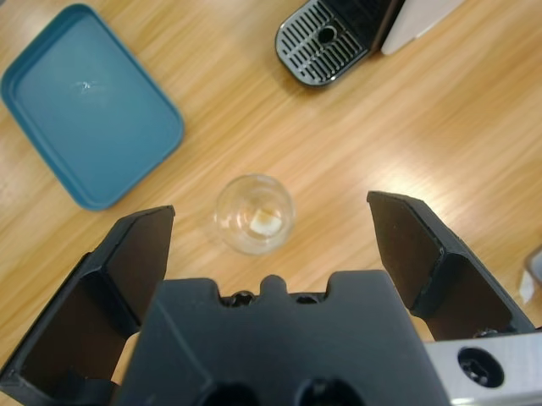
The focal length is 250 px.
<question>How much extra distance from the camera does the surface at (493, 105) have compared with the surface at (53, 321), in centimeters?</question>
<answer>21.4 cm</answer>
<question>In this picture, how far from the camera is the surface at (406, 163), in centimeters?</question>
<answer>28.3 cm</answer>
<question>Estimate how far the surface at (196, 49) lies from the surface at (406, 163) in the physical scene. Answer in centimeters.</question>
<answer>28.0 cm</answer>
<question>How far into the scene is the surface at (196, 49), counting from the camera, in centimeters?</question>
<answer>29.9 cm</answer>
